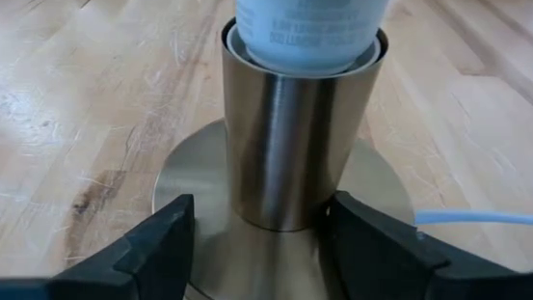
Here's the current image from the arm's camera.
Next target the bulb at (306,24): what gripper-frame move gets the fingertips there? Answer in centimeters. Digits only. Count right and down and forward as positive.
[+0.4, -5.9, -3.2]
